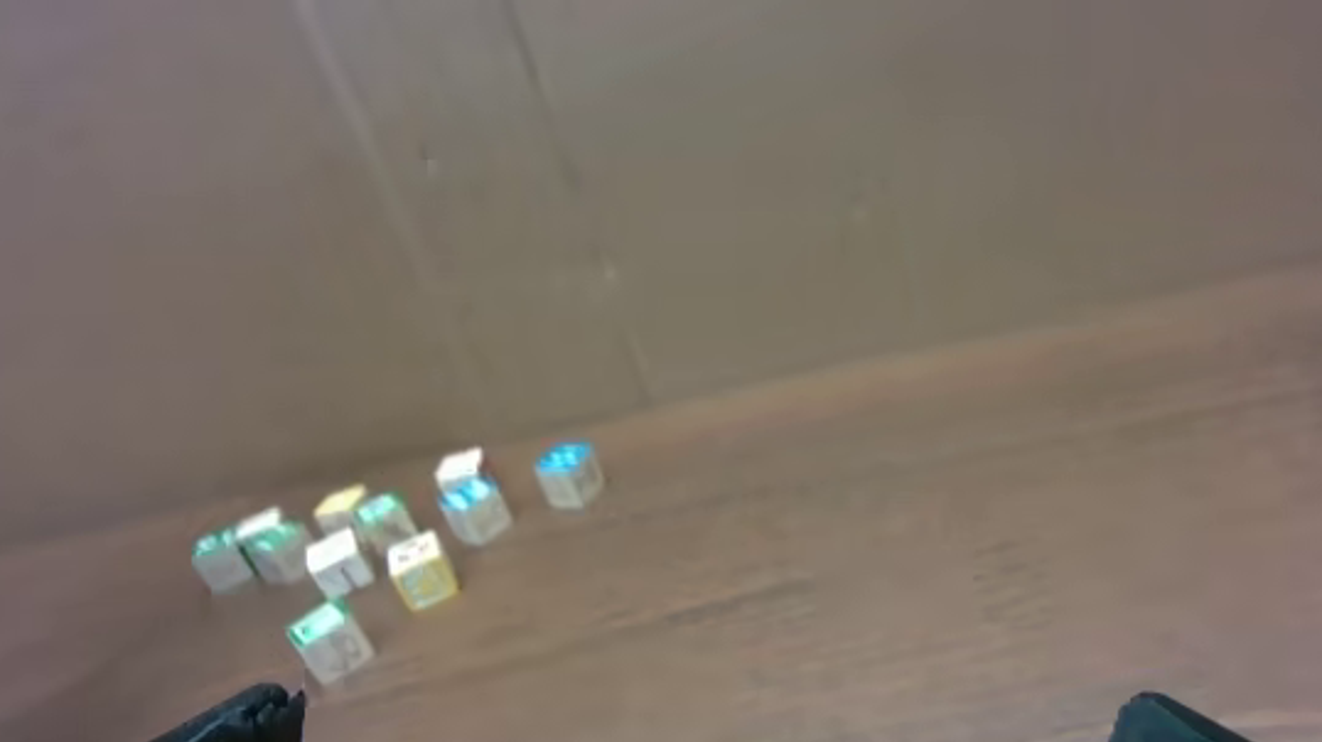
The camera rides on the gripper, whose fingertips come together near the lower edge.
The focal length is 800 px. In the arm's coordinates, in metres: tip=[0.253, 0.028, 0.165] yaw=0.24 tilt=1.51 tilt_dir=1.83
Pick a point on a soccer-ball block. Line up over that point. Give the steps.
Soccer-ball block: pixel (335, 649)
Where the gripper would land: below the image
Gap right in the image ≈ -0.268 m
Gap up in the image ≈ 0.256 m
Image right, in the arm's axes = (cos(yaw), sin(yaw)) = (cos(0.24), sin(0.24)) = (0.971, 0.238)
Image up, in the arm's axes = (-sin(yaw), cos(yaw)) = (-0.238, 0.971)
Move = gap right × image right + gap up × image up = -0.268 × (0.971, 0.238) + 0.256 × (-0.238, 0.971) = (-0.321, 0.185) m
Goal = tip + move = (0.253, 0.028) + (-0.321, 0.185) = (-0.068, 0.213) m
Distance to move = √((-0.321)² + 0.185²) = 0.370 m
Lined up before the move (within 0.02 m)? 0.370 ≥ 0.02, so no
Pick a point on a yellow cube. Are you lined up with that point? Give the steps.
Yellow cube: pixel (418, 563)
Where the gripper would land: below the image
Gap right in the image ≈ -0.233 m
Gap up in the image ≈ 0.307 m
Image right, in the arm's axes = (cos(yaw), sin(yaw)) = (cos(0.24), sin(0.24)) = (0.971, 0.238)
Image up, in the arm's axes = (-sin(yaw), cos(yaw)) = (-0.238, 0.971)
Move = gap right × image right + gap up × image up = -0.233 × (0.971, 0.238) + 0.307 × (-0.238, 0.971) = (-0.299, 0.243) m
Goal = tip + move = (0.253, 0.028) + (-0.299, 0.243) = (-0.046, 0.271) m
Distance to move = √((-0.299)² + 0.243²) = 0.385 m
Lined up (within 0.02 m)? 0.385 ≥ 0.02, so no
